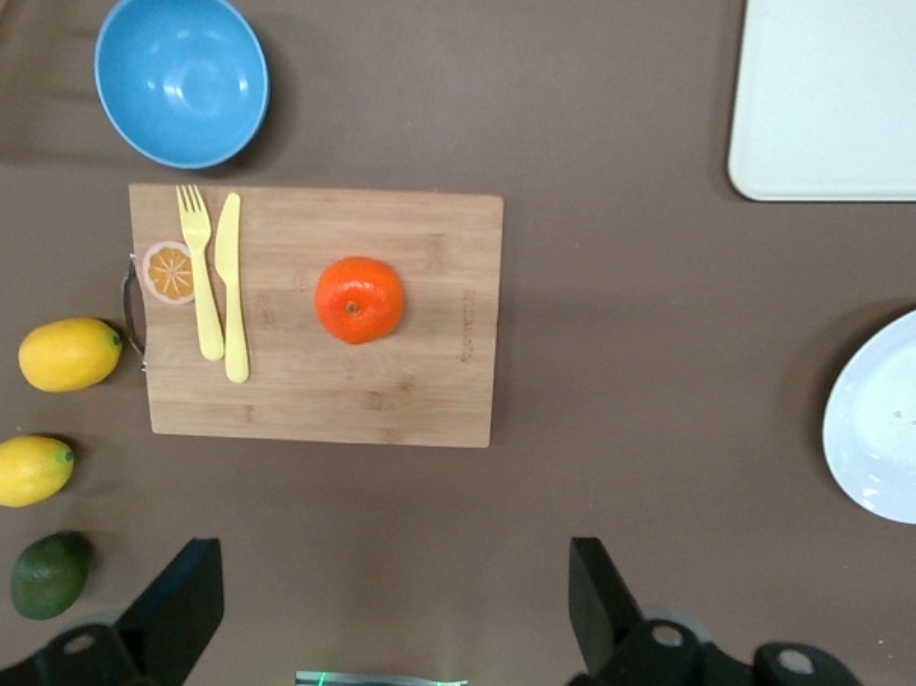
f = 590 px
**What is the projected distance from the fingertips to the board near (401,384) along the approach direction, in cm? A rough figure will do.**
Estimated 39 cm.

